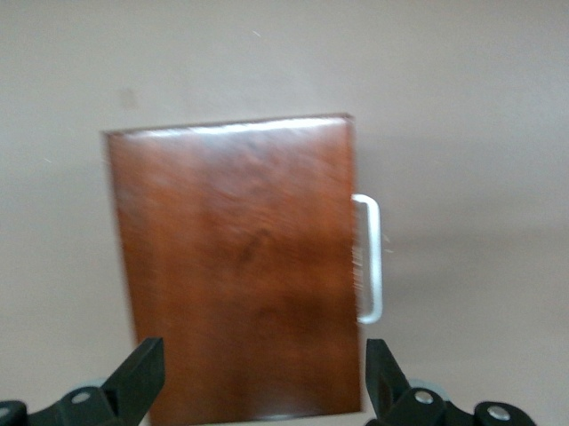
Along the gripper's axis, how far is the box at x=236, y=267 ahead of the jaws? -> 8.2 inches
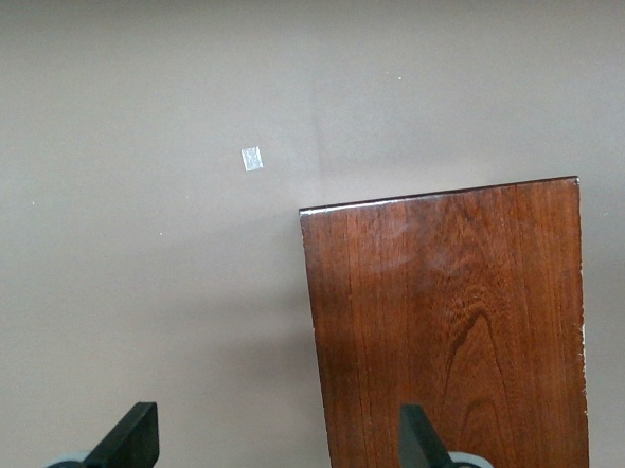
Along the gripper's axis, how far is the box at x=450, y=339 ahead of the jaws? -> 8.5 inches
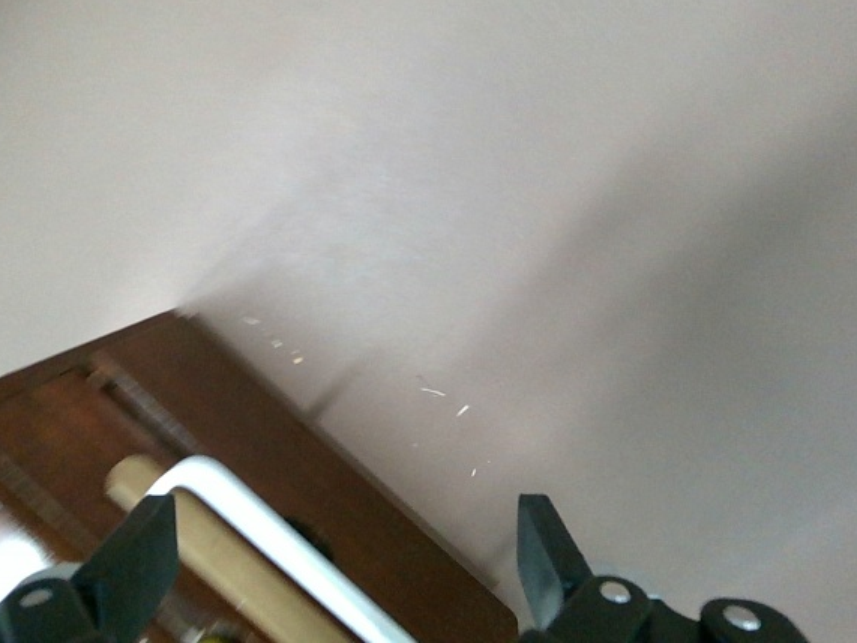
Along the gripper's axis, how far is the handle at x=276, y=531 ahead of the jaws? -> 4.1 inches
